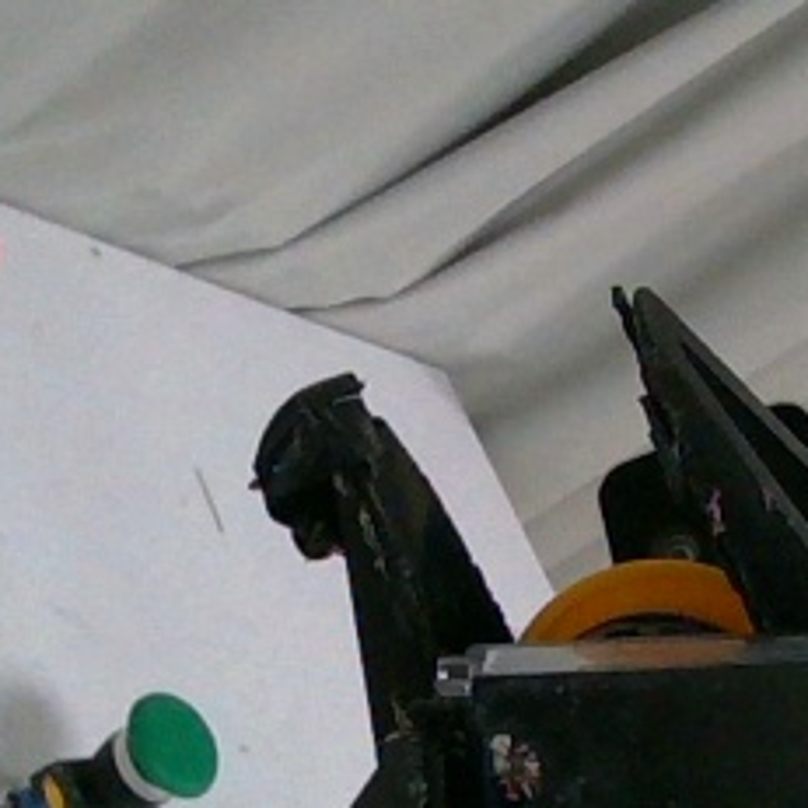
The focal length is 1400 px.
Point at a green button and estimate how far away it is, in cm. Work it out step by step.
Pixel: (169, 736)
Edges: (171, 694), (171, 792)
Size in pixels = 792 − 694 = 98 px
True size ≈ 3.3 cm
Distance from the camera = focal length × true size / size in pixels = 1400 × 3.3 / 98 = 47.1 cm
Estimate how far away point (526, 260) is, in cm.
90.3
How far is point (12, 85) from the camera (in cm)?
59.6
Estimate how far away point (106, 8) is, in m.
0.570
